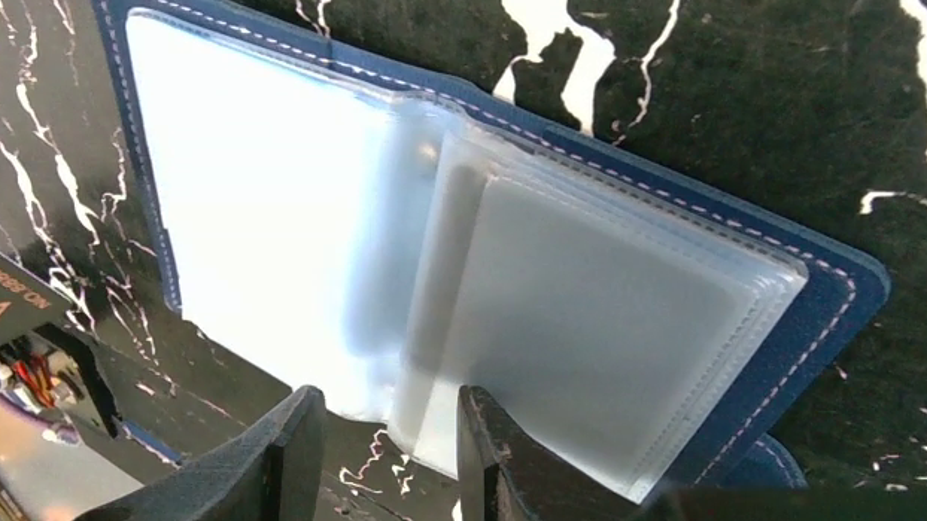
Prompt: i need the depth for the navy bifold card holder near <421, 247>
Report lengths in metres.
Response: 0.134 m

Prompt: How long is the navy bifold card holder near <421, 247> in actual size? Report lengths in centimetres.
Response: 15.6 cm

